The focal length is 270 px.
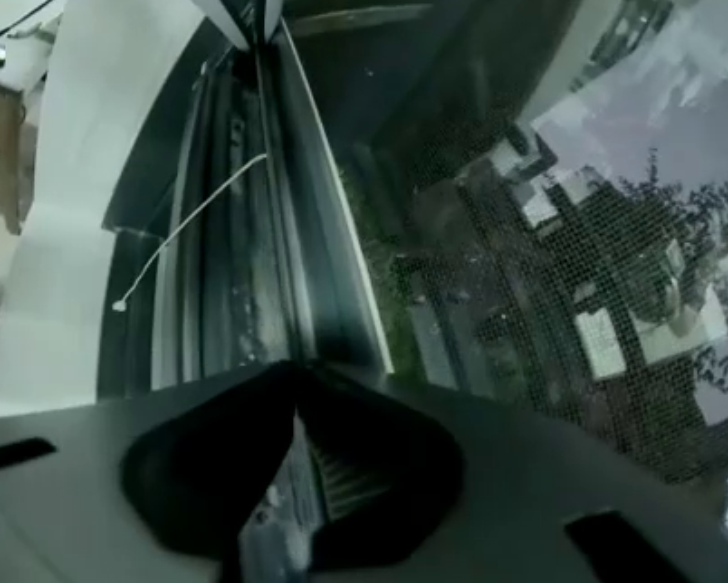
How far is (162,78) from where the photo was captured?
31.2 cm

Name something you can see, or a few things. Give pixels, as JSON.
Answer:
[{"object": "screen", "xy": [567, 299]}]

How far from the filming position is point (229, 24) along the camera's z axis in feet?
0.515

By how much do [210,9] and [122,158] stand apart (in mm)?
544

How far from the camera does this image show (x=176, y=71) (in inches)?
11.80

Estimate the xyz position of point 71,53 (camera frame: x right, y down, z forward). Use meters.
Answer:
(-0.489, -0.392, 0.176)

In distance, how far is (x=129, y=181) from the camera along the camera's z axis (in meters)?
0.493

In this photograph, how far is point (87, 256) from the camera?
58.1 centimetres

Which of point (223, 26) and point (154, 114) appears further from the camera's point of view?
point (154, 114)

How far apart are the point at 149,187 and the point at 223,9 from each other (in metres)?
0.586

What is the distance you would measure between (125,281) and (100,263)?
0.132 meters

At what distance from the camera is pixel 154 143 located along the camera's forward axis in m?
0.421

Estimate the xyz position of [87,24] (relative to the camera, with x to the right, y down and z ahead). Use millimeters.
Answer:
(-424, -414, 153)

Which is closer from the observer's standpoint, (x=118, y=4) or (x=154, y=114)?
(x=118, y=4)

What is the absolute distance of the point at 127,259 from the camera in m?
0.653

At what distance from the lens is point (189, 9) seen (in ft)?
0.737

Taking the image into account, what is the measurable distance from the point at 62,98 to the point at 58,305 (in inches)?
23.80
